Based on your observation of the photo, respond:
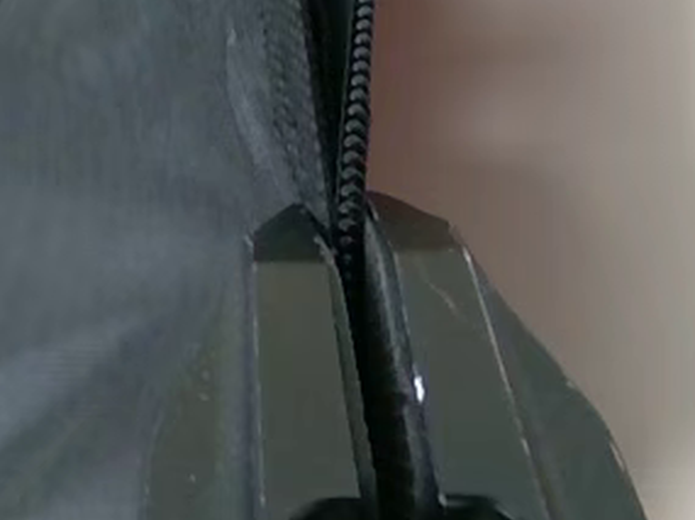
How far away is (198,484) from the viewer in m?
0.06

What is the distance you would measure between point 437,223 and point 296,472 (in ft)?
0.09

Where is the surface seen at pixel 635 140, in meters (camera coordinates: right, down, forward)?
(0.039, -0.016, 0.133)

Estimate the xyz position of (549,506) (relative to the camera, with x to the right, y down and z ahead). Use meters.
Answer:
(0.013, 0.016, 0.065)

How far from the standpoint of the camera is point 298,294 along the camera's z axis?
0.08 metres

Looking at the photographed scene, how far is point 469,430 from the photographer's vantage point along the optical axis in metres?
0.07

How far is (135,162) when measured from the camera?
0.13 meters

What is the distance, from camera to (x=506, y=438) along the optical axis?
6.8 cm

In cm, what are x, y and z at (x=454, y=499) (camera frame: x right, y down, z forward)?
(0.7, 1.5, 6.5)

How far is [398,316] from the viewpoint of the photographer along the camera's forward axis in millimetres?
75

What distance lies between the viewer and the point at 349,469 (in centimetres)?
6.5

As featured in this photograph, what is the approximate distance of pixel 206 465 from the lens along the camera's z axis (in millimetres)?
65

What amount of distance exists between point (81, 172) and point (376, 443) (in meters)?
0.08

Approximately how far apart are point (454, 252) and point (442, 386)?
0.01 metres

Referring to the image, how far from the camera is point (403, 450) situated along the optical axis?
71mm
